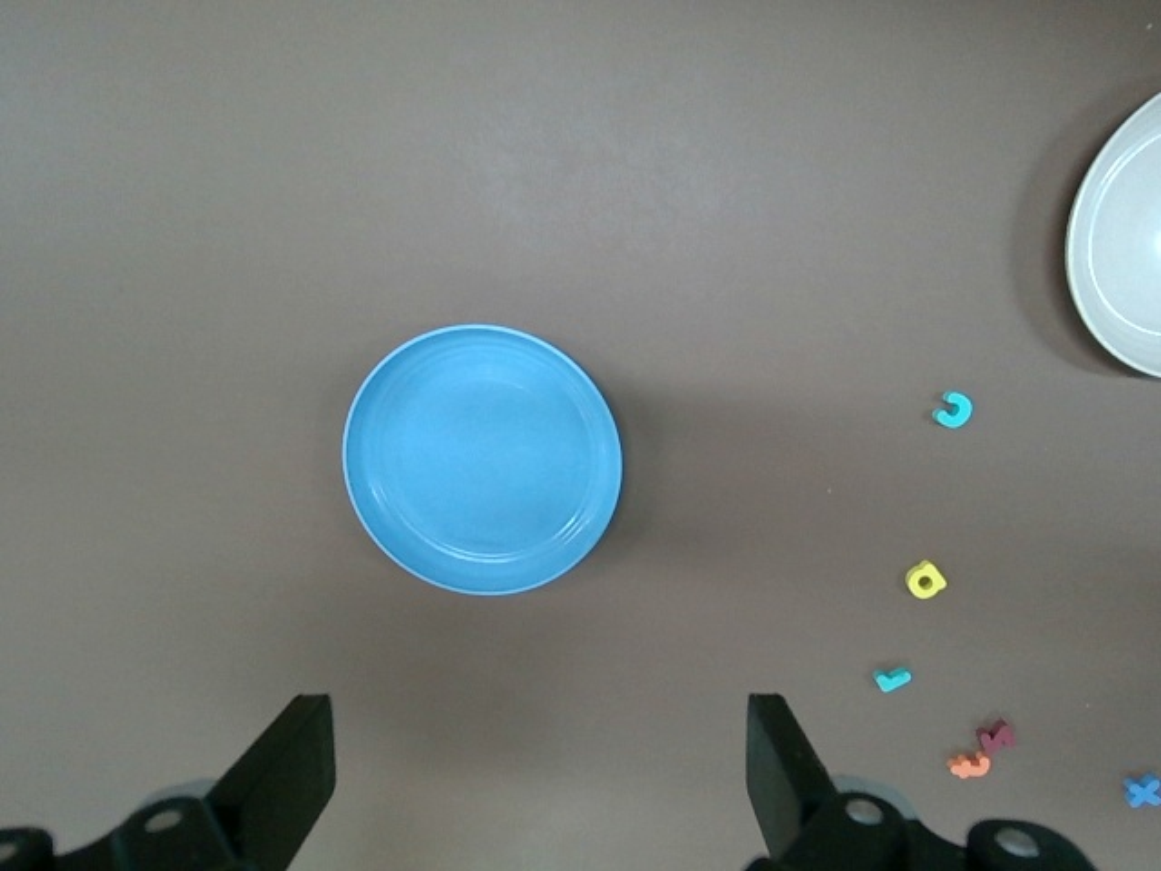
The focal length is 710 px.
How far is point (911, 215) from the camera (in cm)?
47.5
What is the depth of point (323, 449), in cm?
52.2
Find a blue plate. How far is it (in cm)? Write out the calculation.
Position in the image: (481, 445)
Edge pixels: (343, 459), (621, 459)
Size in pixels = 621 - 343 = 278 px
Physical size: about 19.8 cm
Distance = focal length * physical size / size in pixels = 710 * 19.8 / 278 = 50.6 cm
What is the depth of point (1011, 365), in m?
0.497
